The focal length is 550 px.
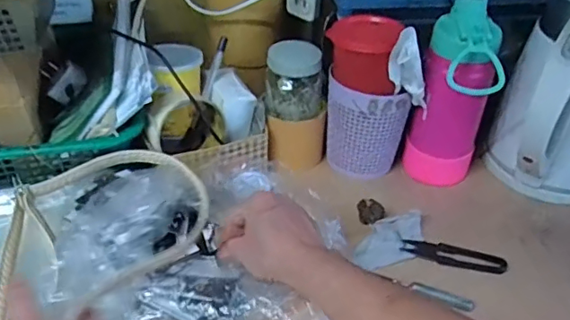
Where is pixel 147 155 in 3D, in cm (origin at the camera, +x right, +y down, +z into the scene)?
(-14.1, -0.5, 56.0)

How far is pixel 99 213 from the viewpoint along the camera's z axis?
49.6 centimetres

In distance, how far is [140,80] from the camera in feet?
1.77

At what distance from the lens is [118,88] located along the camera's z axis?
53.8 centimetres

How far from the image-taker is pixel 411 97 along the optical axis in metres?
0.57

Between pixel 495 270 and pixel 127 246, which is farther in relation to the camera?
pixel 495 270

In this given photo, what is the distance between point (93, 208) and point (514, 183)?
468mm

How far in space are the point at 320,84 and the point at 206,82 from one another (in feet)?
0.45

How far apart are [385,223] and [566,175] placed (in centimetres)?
20.9

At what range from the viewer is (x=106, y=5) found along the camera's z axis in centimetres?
70.9

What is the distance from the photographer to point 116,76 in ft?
1.80

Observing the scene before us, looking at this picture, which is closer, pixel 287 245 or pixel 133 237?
pixel 287 245

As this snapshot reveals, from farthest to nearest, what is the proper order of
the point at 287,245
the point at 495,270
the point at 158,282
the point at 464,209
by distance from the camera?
1. the point at 464,209
2. the point at 495,270
3. the point at 158,282
4. the point at 287,245

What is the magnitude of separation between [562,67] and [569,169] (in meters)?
0.14

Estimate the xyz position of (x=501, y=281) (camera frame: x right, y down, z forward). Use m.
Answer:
(0.222, 0.125, 0.561)

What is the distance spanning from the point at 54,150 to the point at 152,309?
19.9 centimetres

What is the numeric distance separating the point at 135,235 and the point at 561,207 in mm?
452

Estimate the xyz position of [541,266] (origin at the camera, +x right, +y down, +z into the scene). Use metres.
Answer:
(0.261, 0.109, 0.555)

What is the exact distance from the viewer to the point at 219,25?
2.239ft

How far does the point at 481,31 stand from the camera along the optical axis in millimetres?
525

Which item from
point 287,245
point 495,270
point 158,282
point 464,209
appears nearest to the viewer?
point 287,245

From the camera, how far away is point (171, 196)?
0.51 metres

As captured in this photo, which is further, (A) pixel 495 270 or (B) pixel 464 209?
(B) pixel 464 209
